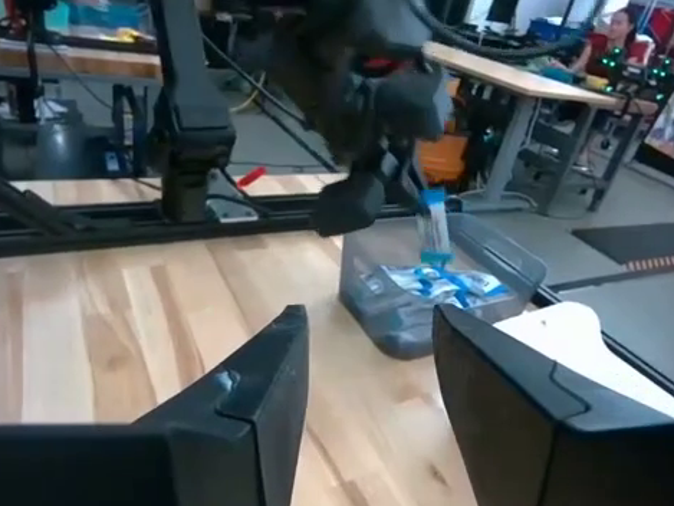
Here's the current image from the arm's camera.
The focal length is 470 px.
- the spot at pixel x=670, y=352 distance to camera (cm): 214
- the spot at pixel x=157, y=332 distance to camera (cm): 42
- depth at the spot at pixel x=92, y=365 (cm): 37
- the spot at pixel x=368, y=312 camera depth (cm): 47
- distance camera to the spot at pixel x=72, y=282 (cm): 46
